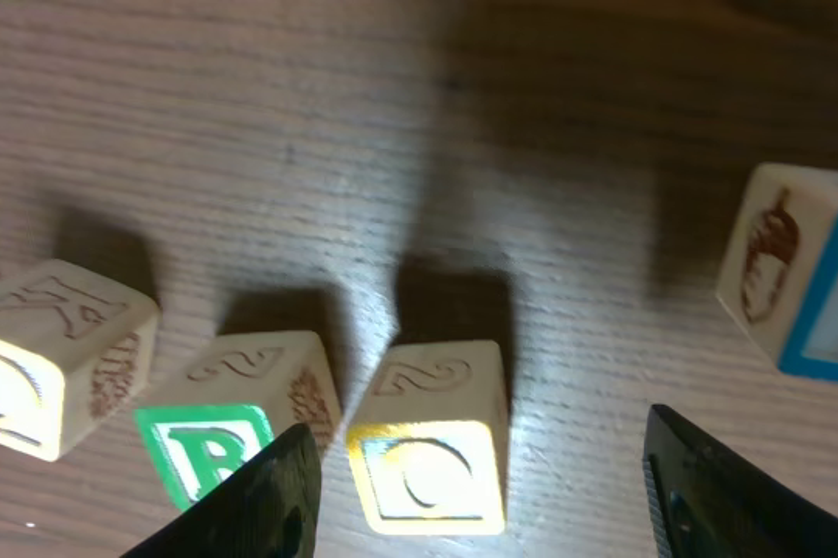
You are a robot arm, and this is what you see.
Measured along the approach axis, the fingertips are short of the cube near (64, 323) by 0.02 m.
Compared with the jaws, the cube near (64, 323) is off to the left.
